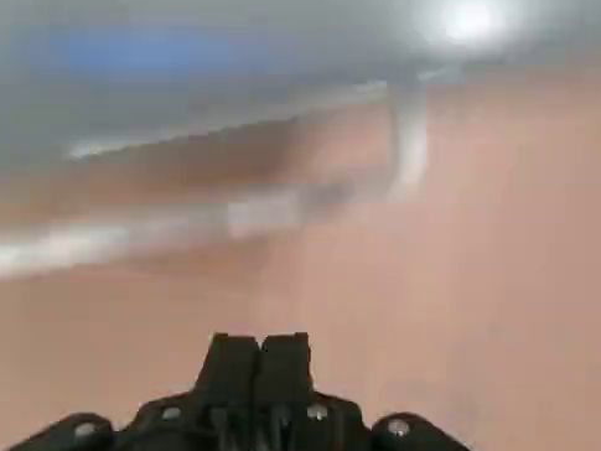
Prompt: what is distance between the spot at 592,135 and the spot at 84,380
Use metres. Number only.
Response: 0.480

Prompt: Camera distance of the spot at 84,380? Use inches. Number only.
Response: 17.5

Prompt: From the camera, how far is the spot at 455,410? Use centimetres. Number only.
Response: 42.5

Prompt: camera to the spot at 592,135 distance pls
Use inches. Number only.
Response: 14.3

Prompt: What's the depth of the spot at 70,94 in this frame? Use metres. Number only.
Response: 0.383

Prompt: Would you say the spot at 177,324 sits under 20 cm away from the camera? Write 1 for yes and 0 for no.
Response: 0

